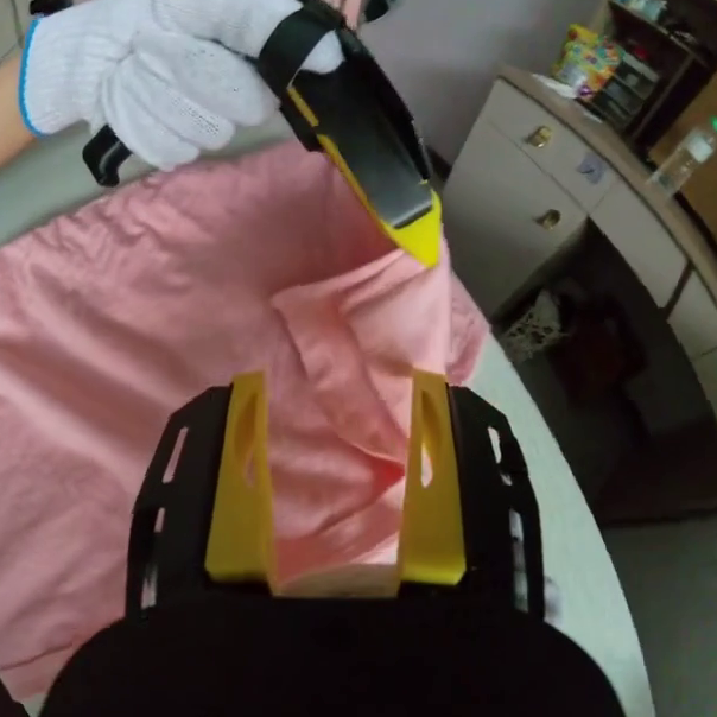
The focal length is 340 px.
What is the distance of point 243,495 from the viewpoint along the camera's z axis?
6.9cm

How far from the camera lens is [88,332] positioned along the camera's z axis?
17.4cm

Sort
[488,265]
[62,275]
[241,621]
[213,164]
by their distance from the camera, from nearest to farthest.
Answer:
[241,621], [62,275], [213,164], [488,265]

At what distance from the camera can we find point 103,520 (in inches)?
5.35

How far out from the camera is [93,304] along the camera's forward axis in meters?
0.180

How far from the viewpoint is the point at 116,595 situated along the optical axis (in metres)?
0.120

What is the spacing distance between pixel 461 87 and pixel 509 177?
749 mm

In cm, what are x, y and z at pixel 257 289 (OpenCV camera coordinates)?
(-6.6, -4.6, 21.0)

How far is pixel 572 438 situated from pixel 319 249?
113.9cm

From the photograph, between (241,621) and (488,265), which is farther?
(488,265)

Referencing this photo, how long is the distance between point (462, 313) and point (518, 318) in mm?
947

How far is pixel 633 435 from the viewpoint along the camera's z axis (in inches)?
40.88

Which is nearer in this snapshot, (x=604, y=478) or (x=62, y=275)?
(x=62, y=275)

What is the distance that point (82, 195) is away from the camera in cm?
21.7

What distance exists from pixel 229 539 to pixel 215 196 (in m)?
0.255

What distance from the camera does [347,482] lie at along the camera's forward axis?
0.564ft

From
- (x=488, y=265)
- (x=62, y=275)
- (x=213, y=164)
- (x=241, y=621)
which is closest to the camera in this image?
(x=241, y=621)

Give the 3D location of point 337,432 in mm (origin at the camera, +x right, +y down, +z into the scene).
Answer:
(-12, 41, 183)

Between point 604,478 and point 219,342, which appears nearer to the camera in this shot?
point 219,342

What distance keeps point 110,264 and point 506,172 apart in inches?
33.11

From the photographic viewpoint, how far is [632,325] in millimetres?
945

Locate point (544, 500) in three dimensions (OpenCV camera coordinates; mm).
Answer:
(124, 92, 192)

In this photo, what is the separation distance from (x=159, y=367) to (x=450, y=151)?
155.5 cm
